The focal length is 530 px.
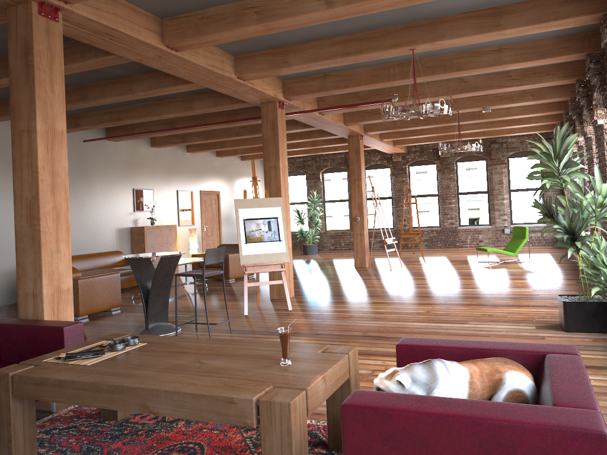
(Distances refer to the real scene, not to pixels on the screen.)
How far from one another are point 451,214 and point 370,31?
10965 mm

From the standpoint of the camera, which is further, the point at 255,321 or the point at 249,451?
the point at 255,321

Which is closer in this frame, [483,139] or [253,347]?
[253,347]

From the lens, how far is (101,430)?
128 inches

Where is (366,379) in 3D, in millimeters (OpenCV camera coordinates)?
(483, 1363, 4059)

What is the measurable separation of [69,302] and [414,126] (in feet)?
29.5

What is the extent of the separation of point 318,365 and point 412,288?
6317 millimetres

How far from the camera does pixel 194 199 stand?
14.3 m

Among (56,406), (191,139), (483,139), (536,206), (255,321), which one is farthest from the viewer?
(483,139)

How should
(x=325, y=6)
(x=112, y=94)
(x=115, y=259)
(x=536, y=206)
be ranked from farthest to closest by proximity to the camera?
(x=115, y=259), (x=112, y=94), (x=536, y=206), (x=325, y=6)

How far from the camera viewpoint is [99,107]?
9.37 metres

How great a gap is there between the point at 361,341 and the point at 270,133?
4.01 meters

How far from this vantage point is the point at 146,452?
9.56 feet

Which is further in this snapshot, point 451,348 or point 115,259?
point 115,259

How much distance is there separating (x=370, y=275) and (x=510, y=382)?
8508 mm

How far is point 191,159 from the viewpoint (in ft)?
46.9

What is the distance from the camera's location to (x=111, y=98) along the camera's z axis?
7636mm

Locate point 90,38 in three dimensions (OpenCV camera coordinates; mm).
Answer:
(-2036, -1576, 5031)

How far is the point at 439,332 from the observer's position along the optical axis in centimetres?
549

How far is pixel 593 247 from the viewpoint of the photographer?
214 inches

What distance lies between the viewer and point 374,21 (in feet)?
19.0

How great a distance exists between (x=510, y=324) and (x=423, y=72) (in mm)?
3562

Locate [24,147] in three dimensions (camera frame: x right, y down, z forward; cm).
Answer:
(-220, -44, 415)
